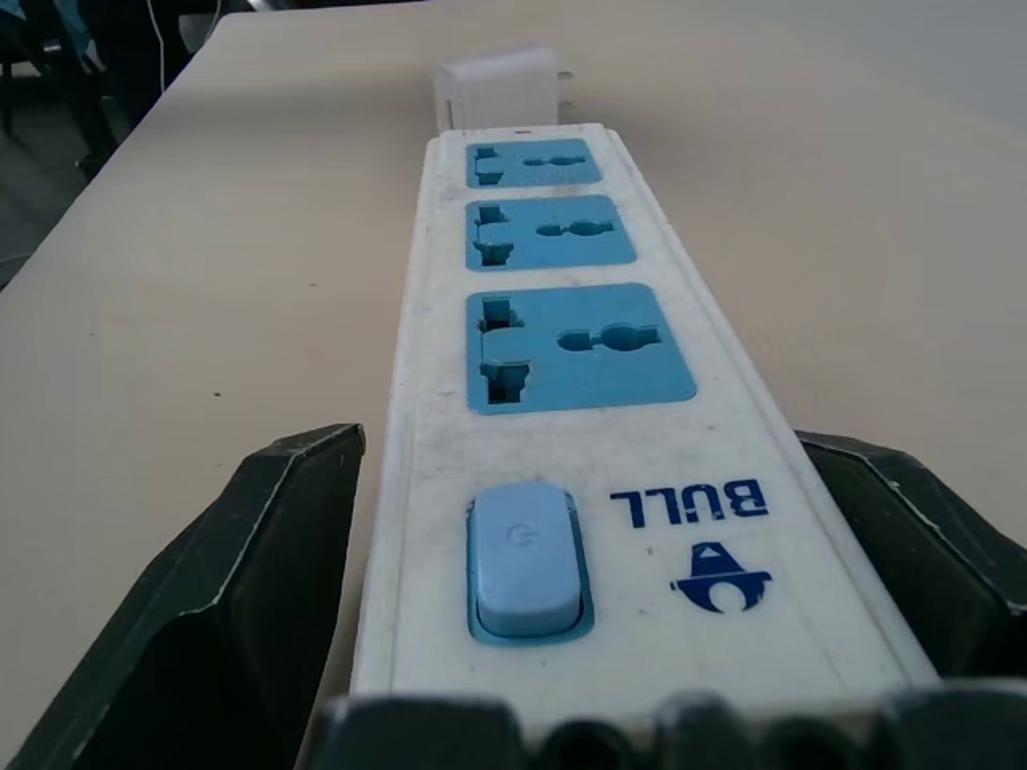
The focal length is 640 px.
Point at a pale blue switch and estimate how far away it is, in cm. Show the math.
Position in the image: (525, 576)
Opposite edges: (519, 483), (530, 635)
Apparent span = √((530 − 519)² + (635 − 483)²) = 152 px
Physical span ≈ 1.7 cm
Distance = focal length × physical span ÷ apparent span = 640 × 1.7 ÷ 152 = 7.2 cm
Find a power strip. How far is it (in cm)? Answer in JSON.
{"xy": [612, 533], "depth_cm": 7.3}
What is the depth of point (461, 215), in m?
0.129
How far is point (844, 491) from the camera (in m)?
0.082
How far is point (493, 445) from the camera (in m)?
0.083
